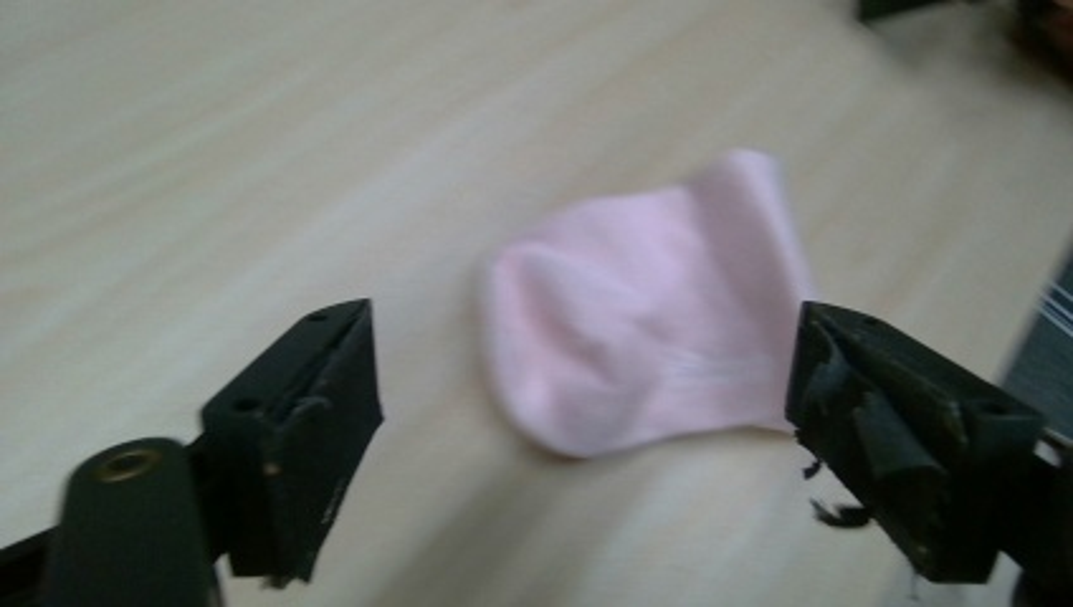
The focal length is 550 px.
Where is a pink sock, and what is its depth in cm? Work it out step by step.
Pixel: (646, 292)
Edges: (486, 329), (807, 284)
Span in the image = √((807 - 486)² + (329 - 284)²) = 324 px
True span ≈ 11.5 cm
Depth = focal length · true span / span in the image = 550 · 11.5 / 324 = 19.5 cm
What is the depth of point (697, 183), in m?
0.216
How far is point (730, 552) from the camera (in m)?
0.163
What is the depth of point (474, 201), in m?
0.201
